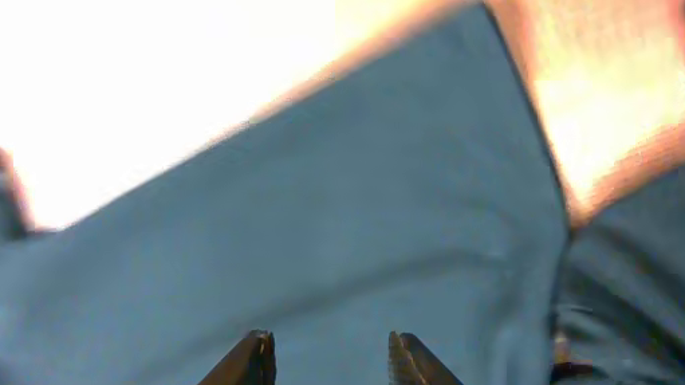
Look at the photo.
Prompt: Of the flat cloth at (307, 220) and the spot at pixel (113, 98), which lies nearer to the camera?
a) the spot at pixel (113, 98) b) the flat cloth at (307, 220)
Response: b)

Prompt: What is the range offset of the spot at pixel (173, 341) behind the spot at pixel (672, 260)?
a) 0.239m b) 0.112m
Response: b)

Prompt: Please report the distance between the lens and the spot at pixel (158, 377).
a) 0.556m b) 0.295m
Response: b)

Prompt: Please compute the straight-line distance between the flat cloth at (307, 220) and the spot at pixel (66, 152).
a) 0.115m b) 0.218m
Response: b)

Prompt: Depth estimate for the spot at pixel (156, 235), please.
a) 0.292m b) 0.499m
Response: a)

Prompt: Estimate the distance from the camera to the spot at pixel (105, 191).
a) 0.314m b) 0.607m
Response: a)

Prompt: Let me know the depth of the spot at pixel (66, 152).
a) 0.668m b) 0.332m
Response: b)

